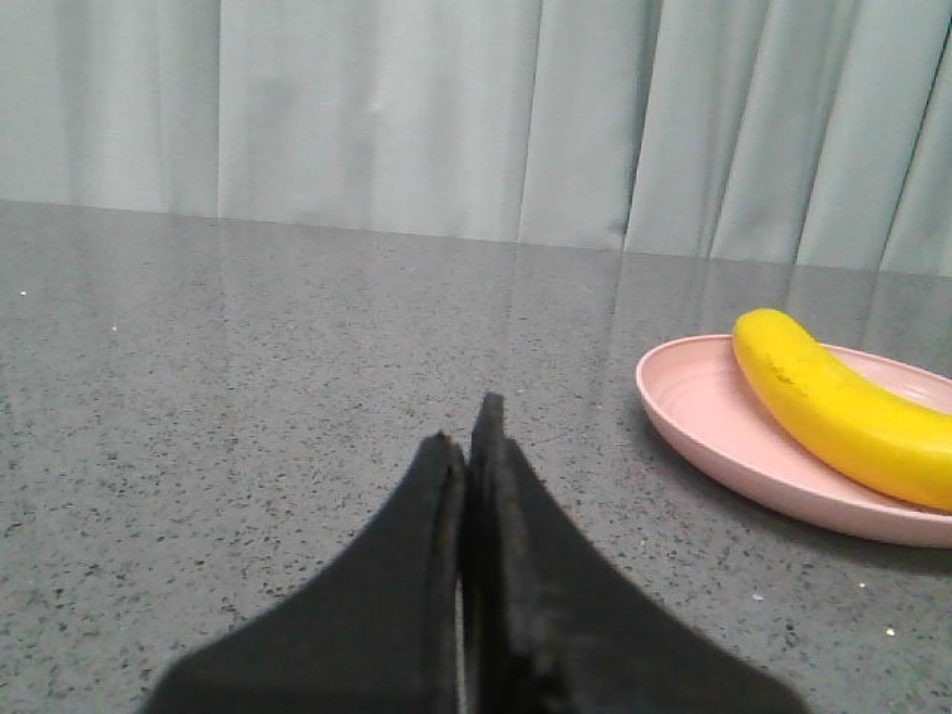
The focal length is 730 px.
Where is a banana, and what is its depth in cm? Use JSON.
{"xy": [884, 439], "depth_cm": 31.3}
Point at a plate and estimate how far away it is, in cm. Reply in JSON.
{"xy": [699, 400], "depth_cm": 39.9}
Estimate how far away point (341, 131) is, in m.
0.74
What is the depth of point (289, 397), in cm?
38.2
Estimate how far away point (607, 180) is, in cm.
76.5
